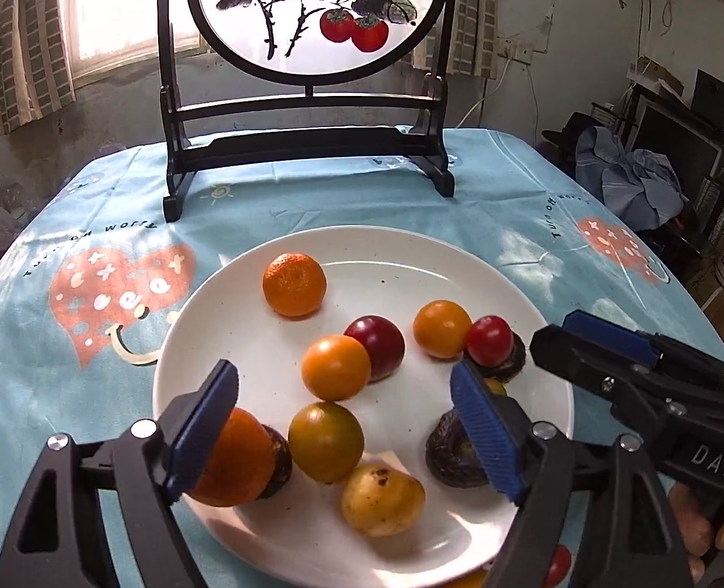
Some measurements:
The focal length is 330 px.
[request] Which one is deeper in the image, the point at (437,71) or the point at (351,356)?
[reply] the point at (437,71)
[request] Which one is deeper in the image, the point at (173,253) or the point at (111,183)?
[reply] the point at (111,183)
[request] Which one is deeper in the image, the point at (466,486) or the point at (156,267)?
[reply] the point at (156,267)
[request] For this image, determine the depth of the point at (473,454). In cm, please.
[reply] about 15.1 cm
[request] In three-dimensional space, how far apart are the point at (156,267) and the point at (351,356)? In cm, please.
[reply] about 21.3 cm
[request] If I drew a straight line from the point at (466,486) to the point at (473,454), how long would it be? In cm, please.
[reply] about 2.0 cm
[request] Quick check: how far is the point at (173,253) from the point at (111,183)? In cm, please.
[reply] about 25.8 cm
